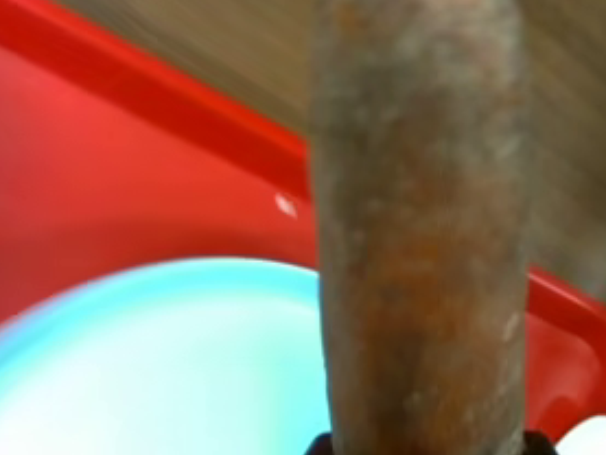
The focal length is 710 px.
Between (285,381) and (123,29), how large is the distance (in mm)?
116

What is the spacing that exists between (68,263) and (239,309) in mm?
50

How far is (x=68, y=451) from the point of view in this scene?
0.213m

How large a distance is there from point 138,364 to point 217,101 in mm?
79

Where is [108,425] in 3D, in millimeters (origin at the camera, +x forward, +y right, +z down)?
(215, -54, 56)

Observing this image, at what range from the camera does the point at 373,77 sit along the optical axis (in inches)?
2.58

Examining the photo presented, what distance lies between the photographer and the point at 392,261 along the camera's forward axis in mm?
69

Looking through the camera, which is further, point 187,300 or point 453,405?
point 187,300

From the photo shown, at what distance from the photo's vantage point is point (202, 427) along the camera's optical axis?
0.735ft

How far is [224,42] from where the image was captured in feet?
0.733

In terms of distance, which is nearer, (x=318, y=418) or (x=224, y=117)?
(x=224, y=117)

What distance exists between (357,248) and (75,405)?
0.537 feet

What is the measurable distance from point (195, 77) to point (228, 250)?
0.053 meters

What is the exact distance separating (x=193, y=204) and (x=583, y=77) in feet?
0.528

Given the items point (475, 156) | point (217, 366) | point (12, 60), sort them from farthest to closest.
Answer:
point (217, 366)
point (12, 60)
point (475, 156)

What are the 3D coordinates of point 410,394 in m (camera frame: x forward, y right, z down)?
(0.072, 0.011, 0.017)

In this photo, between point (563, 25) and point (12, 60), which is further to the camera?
point (563, 25)

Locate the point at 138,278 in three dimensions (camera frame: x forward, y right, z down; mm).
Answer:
(212, -45, 14)

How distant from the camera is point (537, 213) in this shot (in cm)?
26.7

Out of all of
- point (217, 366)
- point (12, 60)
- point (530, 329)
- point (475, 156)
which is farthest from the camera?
point (530, 329)

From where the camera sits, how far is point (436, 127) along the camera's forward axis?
6.5 cm

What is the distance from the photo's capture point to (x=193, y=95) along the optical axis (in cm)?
20.6

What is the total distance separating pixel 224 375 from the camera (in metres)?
0.226
